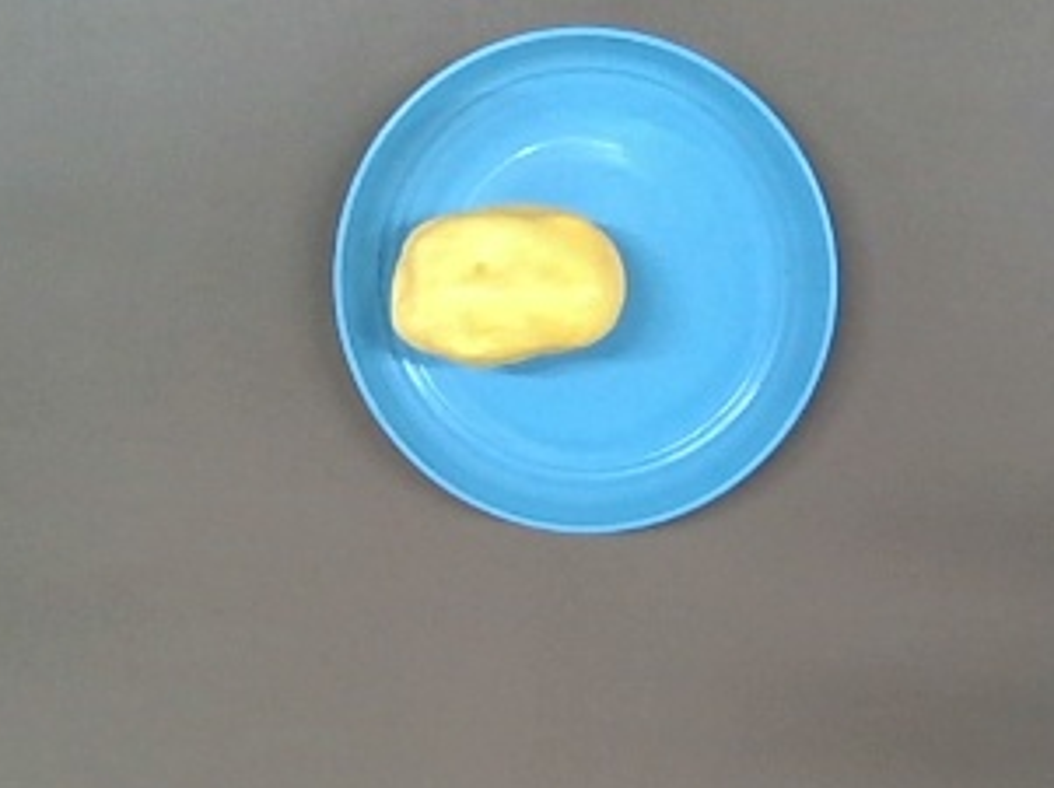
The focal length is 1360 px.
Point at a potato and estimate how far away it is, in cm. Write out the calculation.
Location: (509, 288)
Endpoints: (393, 287), (625, 287)
Size in pixels = 625 - 393 = 232 px
True size ≈ 8.9 cm
Distance from the camera = focal length × true size / size in pixels = 1360 × 8.9 / 232 = 52.2 cm
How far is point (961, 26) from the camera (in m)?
0.532
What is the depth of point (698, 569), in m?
0.591
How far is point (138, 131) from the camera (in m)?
0.550
